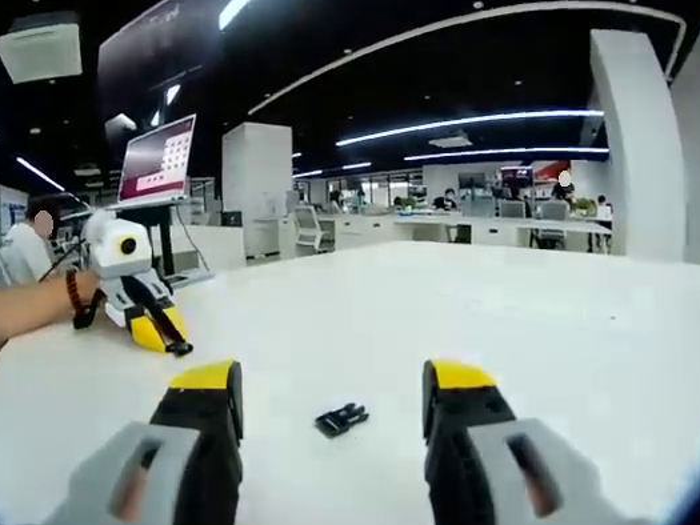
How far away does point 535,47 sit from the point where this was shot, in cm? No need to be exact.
Approximately 202 centimetres.

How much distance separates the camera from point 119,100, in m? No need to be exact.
Approximately 0.57 metres.

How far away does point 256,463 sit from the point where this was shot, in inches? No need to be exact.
Approximately 5 inches.

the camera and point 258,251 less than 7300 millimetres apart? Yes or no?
Yes.

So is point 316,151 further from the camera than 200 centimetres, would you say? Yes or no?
Yes.

